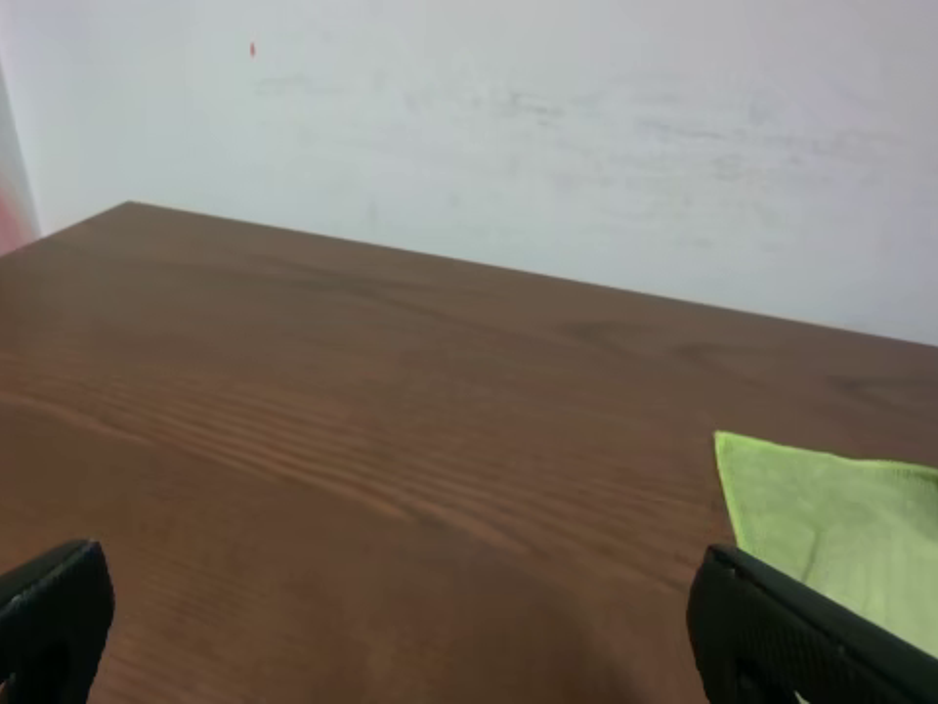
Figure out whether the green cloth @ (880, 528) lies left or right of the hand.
right
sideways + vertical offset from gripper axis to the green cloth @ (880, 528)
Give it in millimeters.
right 265, down 167
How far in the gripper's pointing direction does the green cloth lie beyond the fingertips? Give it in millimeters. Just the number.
197
